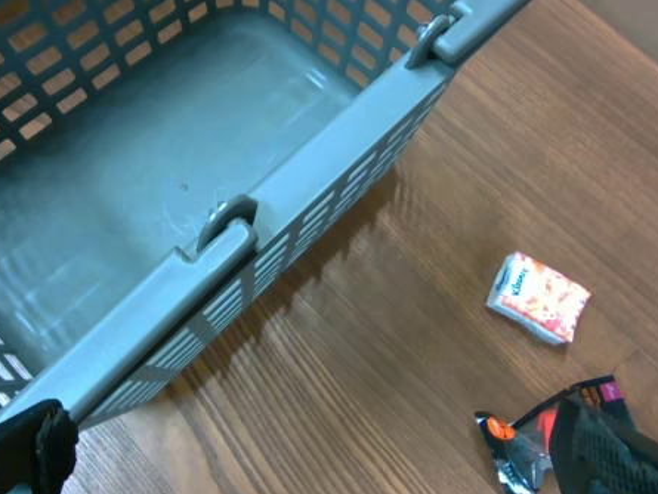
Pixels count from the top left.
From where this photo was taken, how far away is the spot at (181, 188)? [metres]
Around 0.409 metres.

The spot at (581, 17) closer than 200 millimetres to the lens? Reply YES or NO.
NO

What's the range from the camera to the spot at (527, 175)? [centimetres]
I'd say 48.1 centimetres.

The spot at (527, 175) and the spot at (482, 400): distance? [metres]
About 0.225 metres apart.

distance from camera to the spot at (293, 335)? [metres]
Around 0.404 metres.

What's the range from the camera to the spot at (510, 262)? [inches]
It's roughly 16.5 inches from the lens.

